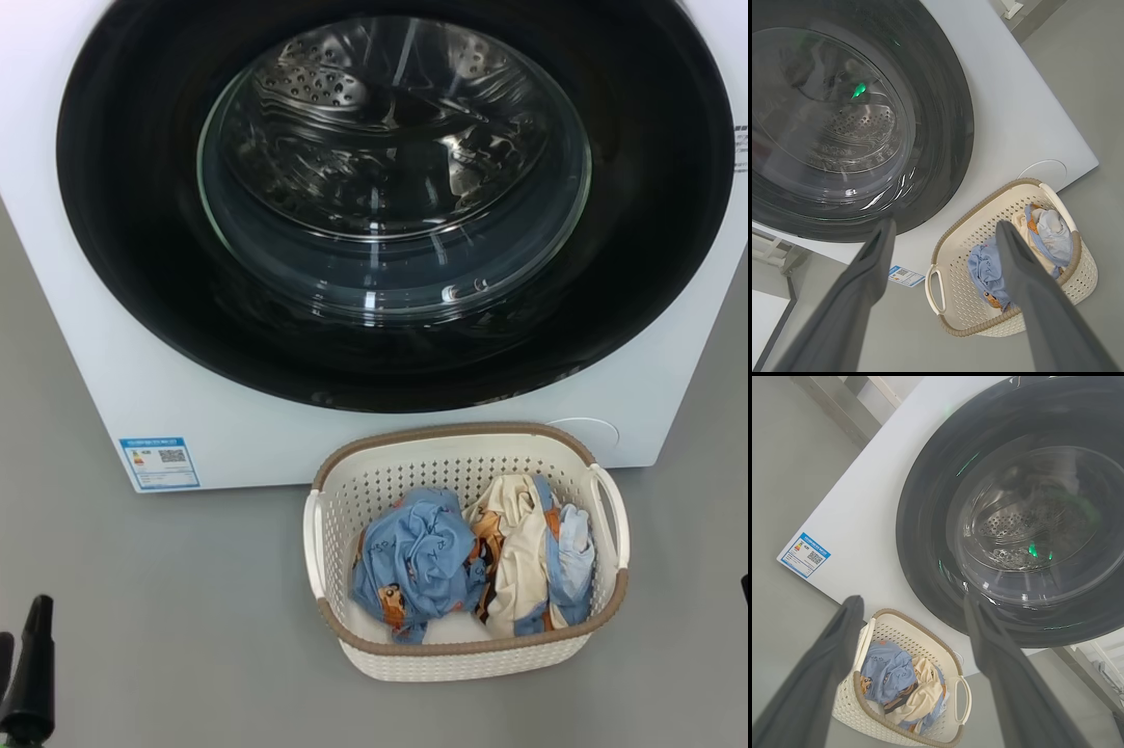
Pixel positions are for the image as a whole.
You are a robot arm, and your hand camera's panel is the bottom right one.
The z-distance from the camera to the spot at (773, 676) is 42.8 centimeters.
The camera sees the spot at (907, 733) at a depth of 42.4 centimeters.
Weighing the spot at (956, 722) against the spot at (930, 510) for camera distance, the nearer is the spot at (930, 510).
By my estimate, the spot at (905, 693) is 55.8 centimeters from the camera.
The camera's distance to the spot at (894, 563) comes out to 49.4 centimeters.
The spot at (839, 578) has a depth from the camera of 52.8 centimeters.
